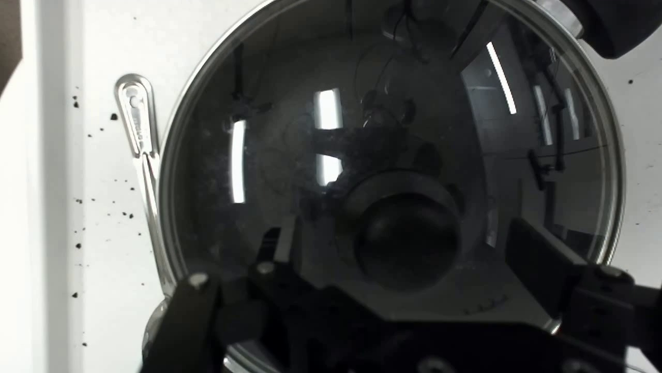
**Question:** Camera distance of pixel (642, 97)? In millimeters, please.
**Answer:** 304 millimeters.

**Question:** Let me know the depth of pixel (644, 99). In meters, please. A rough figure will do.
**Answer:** 0.30 meters.

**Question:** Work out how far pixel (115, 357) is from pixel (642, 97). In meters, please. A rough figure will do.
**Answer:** 0.51 meters.

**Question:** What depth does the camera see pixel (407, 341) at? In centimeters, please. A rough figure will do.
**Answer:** 8 centimeters.

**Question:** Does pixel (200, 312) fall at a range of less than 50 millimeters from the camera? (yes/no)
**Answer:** No.

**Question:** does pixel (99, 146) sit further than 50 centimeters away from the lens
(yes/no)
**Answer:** No.

